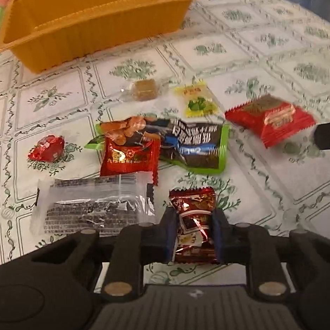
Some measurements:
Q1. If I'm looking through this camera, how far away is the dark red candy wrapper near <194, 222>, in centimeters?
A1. Roughly 14.2 cm.

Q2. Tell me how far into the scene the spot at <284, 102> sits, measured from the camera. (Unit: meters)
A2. Around 0.191 m.

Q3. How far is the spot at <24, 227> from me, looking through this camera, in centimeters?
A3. Roughly 18.2 cm from the viewpoint.

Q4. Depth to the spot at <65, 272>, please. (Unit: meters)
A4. I'd say 0.068 m.

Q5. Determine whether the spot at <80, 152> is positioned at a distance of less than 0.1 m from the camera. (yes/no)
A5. No

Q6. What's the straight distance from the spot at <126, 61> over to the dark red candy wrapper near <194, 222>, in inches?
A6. They're about 8.9 in apart.

